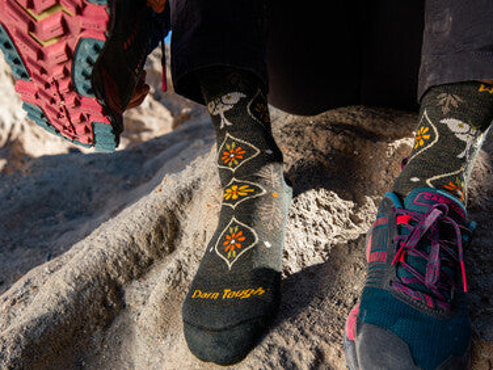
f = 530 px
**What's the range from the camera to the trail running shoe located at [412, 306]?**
approximately 0.454 meters

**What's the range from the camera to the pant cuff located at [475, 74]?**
approximately 0.486 meters

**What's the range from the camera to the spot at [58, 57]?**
approximately 0.441 meters

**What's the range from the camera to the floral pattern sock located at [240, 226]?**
approximately 0.564 meters

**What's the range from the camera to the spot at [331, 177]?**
approximately 0.701 meters

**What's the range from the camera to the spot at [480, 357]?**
approximately 0.493 meters

